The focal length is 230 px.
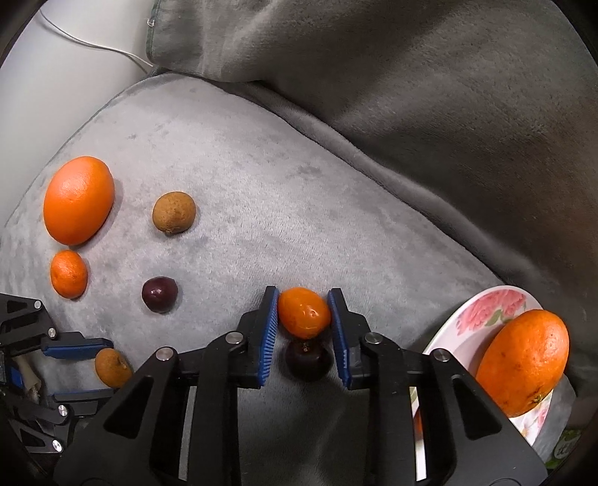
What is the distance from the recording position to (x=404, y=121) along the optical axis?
0.413 feet

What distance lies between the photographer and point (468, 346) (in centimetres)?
10.2

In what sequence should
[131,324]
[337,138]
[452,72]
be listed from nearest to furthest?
[452,72]
[131,324]
[337,138]

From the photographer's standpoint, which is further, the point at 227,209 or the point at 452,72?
the point at 227,209

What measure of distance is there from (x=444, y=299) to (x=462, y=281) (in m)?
0.022

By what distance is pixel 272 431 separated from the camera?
0.091 metres

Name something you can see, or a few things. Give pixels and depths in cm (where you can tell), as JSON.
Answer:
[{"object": "large orange", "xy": [523, 363]}, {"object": "flowered plate", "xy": [486, 305], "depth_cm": 9.9}, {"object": "small orange kumquat", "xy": [305, 313], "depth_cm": 10.5}, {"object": "dark plum-like fruit", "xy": [308, 361], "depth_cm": 9.6}]

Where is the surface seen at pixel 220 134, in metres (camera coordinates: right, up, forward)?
(-0.069, 0.088, 0.177)

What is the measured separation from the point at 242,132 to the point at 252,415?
0.206m

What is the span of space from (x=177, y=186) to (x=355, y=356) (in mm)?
160

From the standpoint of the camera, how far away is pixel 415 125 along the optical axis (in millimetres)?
122

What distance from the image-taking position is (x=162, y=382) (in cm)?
5.0

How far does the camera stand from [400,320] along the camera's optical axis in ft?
0.397

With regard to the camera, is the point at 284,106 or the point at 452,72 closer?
the point at 452,72

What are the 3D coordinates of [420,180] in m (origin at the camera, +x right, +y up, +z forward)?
(0.090, 0.042, 0.152)

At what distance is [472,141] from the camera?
9.6 cm

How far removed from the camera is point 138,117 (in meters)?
0.193

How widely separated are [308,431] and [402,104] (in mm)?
201
